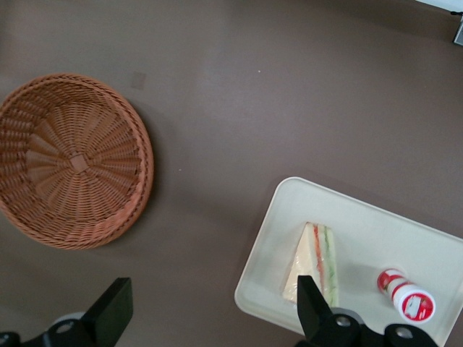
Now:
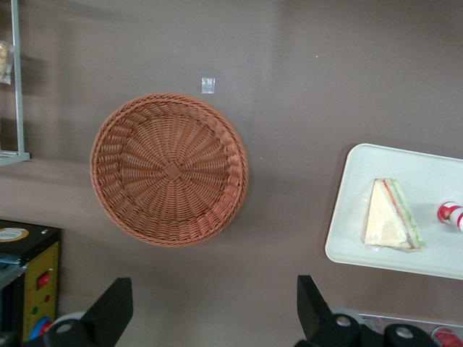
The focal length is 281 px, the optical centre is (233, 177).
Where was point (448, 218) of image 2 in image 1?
[386, 289]
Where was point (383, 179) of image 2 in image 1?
[316, 224]
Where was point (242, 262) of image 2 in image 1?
[140, 285]
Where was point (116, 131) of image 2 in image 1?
[24, 106]
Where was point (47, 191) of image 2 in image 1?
out of view
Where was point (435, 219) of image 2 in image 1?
[374, 287]
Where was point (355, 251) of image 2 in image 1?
[272, 305]
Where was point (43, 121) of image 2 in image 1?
out of view
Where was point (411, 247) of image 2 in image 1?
hidden
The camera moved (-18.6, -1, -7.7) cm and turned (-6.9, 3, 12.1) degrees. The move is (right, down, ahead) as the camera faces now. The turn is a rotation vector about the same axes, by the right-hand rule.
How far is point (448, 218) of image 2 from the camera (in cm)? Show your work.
Match in image 1: (386, 289)
Lens distortion: small
Without the rotation = (386, 289) rotated by (6.9, -3, -12.1) degrees = (378, 219)
Parallax in x = 378 − 448 = -70 px
Pixels from centre = 378 − 233 = 145 px
Depth = (focal length × move right − pixels from centre × move ahead) ÷ parallax = (281 × (-18.6) − 145 × (-7.7)) ÷ (-70) = (-5226.6 − (-1116.5)) ÷ (-70) = -4110.1 ÷ (-70) = 58.7 cm
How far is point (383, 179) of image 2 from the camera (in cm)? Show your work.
Match in image 1: (316, 224)
Lens distortion: small
Without the rotation = (316, 224) rotated by (6.9, -3, -12.1) degrees = (304, 173)
Parallax in x = 304 − 383 = -79 px
Pixels from centre = 304 − 233 = 71 px
Depth = (focal length × move right − pixels from centre × move ahead) ÷ parallax = (281 × (-18.6) − 71 × (-7.7)) ÷ (-79) = (-5226.6 − (-546.7)) ÷ (-79) = -4679.9 ÷ (-79) = 59.2 cm
